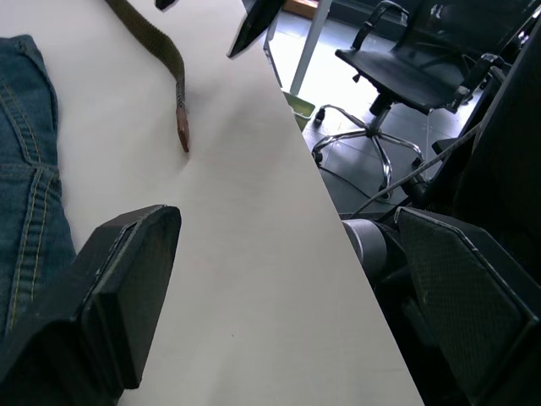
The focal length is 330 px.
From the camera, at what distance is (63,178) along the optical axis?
0.210 meters

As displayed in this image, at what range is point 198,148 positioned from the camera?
252 millimetres

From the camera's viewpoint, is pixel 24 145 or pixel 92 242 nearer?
pixel 92 242

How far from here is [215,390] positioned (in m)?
0.142

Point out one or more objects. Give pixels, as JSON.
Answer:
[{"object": "office chair", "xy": [397, 76]}]

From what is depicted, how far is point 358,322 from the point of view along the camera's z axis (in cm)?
18.3

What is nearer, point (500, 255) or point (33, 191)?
point (500, 255)

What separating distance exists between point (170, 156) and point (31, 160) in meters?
0.085

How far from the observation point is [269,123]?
0.304 meters

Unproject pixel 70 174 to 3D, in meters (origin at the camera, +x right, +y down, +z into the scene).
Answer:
(-0.128, -0.018, 0.213)

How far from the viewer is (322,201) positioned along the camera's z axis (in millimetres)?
249

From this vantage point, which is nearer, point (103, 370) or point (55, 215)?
point (103, 370)

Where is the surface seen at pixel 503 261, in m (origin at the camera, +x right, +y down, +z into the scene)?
(0.047, 0.012, 0.066)

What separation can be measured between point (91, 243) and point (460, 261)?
0.256 ft

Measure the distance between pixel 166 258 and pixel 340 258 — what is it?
14.6cm

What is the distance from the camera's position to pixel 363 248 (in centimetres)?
34.8

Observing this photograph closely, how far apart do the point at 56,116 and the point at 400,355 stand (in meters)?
0.275

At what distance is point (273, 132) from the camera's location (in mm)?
295
